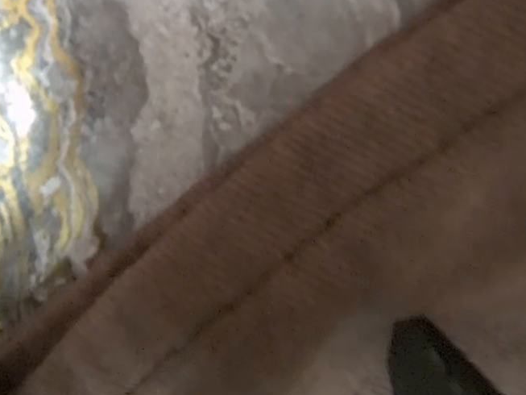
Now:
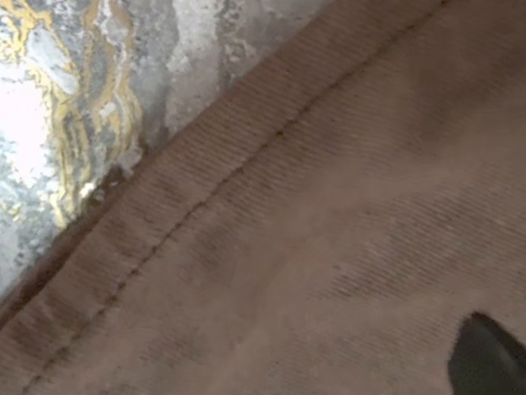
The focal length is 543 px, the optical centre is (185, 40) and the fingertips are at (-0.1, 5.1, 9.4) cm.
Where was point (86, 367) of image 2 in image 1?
out of view
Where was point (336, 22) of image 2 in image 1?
[374, 97]
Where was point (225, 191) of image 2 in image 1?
[209, 336]
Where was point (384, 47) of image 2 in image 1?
[449, 140]
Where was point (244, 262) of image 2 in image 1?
out of view
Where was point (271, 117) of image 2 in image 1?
[276, 232]
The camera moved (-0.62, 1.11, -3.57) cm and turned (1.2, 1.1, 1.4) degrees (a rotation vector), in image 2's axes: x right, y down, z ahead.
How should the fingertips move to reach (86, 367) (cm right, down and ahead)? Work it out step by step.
Same point in image 1: out of view, so can't triangulate
Depth by eye ≈ 12.6 cm
Right of the camera ≈ -2.3 cm
Down from the camera ≈ 7.1 cm
From the fingertips = (right, down, depth) - fingertips = (-2.3, 7.1, 12.6) - (-0.1, 5.1, 9.4) = (-2.2, 2.0, 3.2) cm
If I closed now, would that point be between the fingertips? no
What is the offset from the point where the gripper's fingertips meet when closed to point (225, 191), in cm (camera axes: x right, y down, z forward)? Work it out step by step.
Same point in image 1: (209, 336)
Lens distortion: small
Corrected for the turn = (209, 336) rotated by (-1.2, -1.1, -1.4) degrees = (206, 350)
Disparity in y = 350 - 191 = 159 px
Pixels from centre = 350 - 40 = 310 px
Depth = (focal length × move down - pixels from centre × move ahead) / disparity = (543 × 1.11 - 310 × (-3.57)) / 159 = (602.73 - (-1106.7)) / 159 = 1709.43 / 159 = 10.8 cm
Right of the camera ≈ 0.8 cm
Down from the camera ≈ 2.8 cm
From the fingertips = (right, down, depth) - fingertips = (0.8, 2.8, 10.8) - (-0.1, 5.1, 9.4) = (0.9, -2.3, 1.4) cm
If I closed now, would that point be between the fingertips? no
